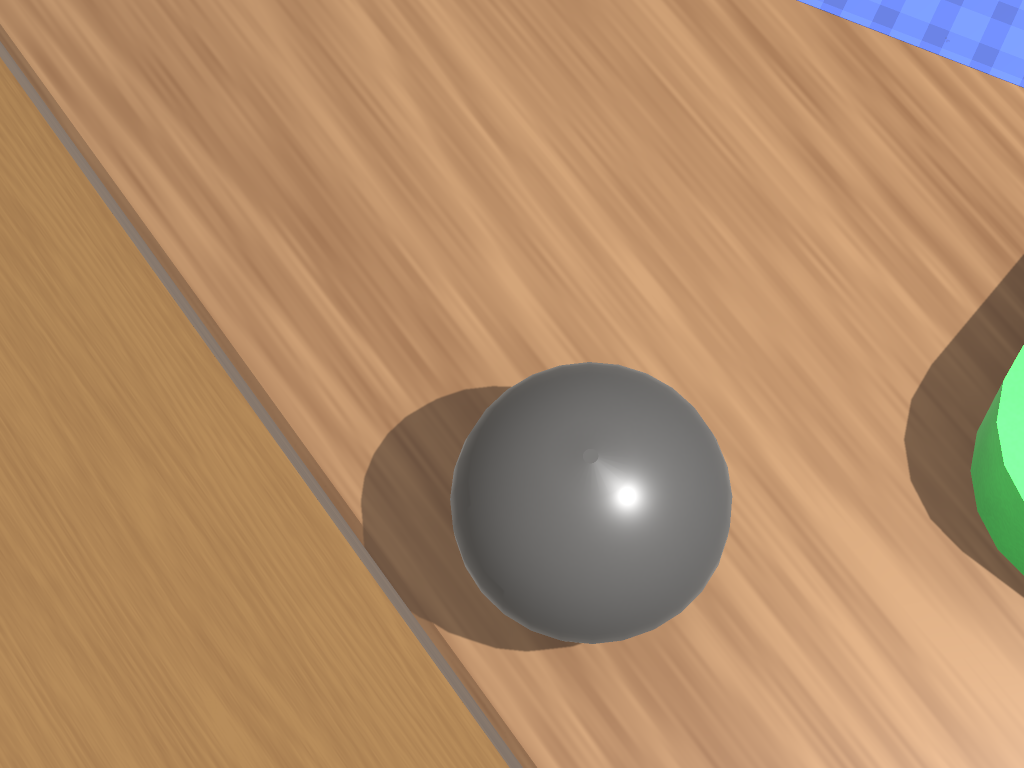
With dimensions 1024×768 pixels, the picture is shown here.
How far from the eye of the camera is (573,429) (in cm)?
33.8

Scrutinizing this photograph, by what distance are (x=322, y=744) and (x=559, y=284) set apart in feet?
2.226

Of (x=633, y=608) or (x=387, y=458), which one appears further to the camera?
(x=387, y=458)

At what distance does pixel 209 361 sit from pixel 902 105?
751mm

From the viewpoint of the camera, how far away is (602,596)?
33.8 centimetres

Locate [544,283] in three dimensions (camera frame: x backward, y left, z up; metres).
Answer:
(-0.403, -0.007, 0.020)

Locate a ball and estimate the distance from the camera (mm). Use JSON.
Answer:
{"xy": [591, 503], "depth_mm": 334}

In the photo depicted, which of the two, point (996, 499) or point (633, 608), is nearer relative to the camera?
point (633, 608)

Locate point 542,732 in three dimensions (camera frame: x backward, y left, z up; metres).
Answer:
(-0.369, -0.006, -0.064)

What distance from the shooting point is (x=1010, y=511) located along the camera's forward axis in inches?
14.29

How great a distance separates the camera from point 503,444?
343 millimetres

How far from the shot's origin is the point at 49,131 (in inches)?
46.40

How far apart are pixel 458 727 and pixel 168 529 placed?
19.2cm

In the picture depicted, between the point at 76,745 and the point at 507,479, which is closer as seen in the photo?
the point at 507,479

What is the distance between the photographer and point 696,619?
0.376 meters

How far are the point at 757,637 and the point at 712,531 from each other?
0.038 meters

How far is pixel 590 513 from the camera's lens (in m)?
0.334

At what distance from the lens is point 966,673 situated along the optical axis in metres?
0.370
